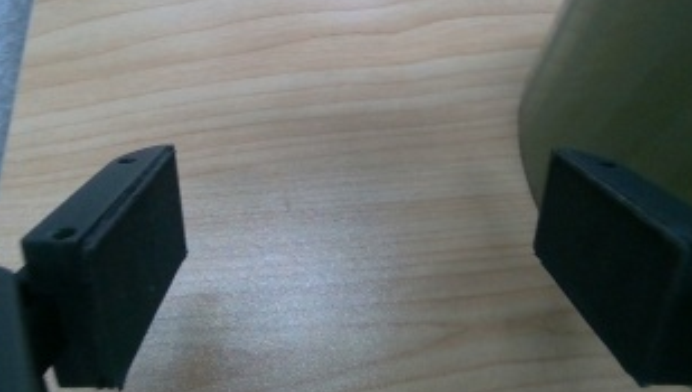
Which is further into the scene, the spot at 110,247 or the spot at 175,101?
spot at 175,101
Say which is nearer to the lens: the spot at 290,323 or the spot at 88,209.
spot at 88,209
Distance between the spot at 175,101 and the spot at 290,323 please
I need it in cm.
8.0
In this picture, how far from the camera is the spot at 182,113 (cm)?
15.2
